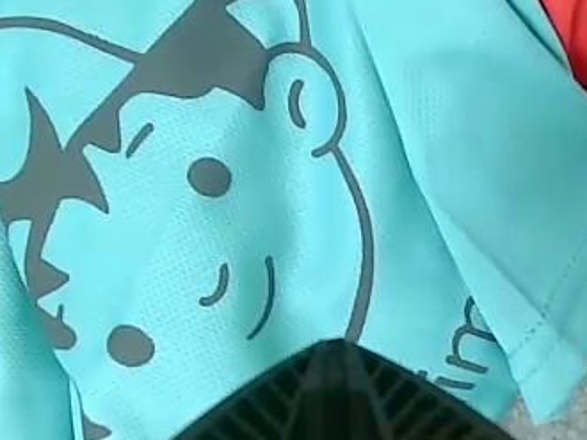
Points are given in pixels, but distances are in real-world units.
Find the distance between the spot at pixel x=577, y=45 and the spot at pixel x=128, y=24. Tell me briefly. ~0.105m
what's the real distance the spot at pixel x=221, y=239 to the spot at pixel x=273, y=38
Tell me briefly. approx 0.048m
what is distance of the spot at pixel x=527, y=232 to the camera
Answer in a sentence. It's 0.187m away.
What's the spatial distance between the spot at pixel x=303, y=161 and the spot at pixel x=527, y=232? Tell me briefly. roughly 0.056m
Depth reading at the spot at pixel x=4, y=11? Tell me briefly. 0.196m from the camera.
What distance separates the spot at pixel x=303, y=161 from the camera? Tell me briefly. About 0.194m from the camera.
